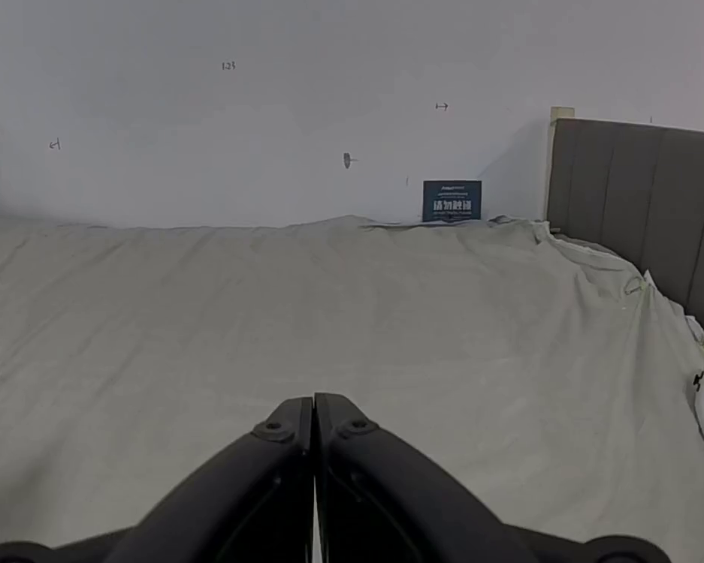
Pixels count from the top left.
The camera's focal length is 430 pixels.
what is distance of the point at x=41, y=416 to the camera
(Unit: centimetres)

about 39.8 centimetres

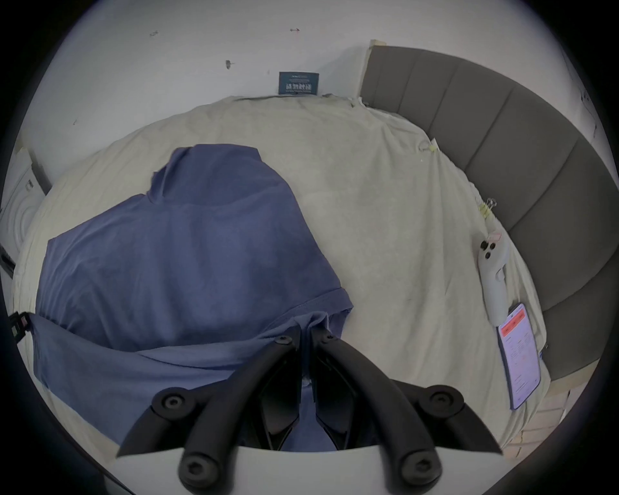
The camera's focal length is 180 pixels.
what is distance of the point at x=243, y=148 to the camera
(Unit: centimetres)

about 24.3 centimetres

